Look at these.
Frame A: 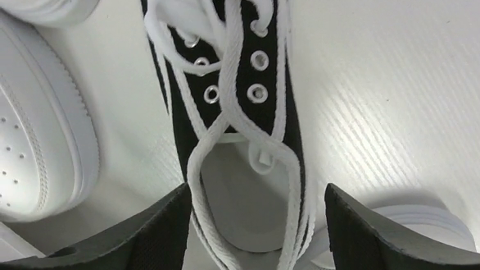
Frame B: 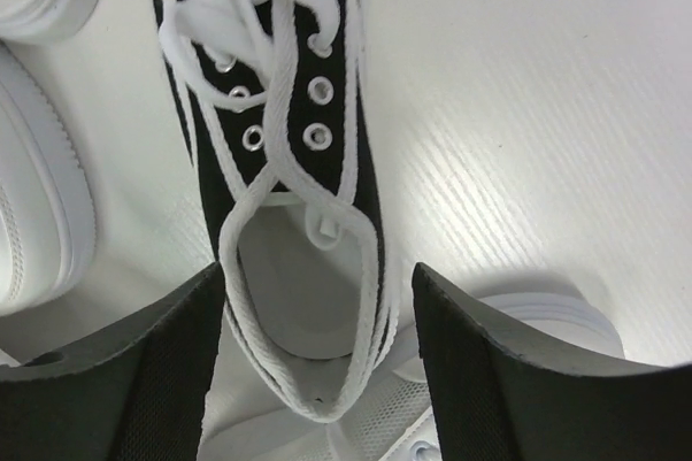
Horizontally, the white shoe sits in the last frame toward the left.
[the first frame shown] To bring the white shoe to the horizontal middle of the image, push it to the right.
